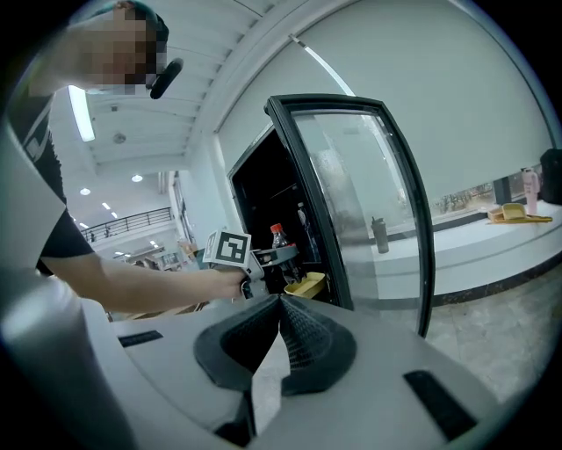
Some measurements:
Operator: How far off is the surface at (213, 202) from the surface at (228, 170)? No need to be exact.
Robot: Approx. 56 cm
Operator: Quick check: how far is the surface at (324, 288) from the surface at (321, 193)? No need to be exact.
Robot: Approx. 41 cm
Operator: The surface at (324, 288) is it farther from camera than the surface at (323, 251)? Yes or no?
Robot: Yes
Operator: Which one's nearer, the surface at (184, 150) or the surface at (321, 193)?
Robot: The surface at (321, 193)
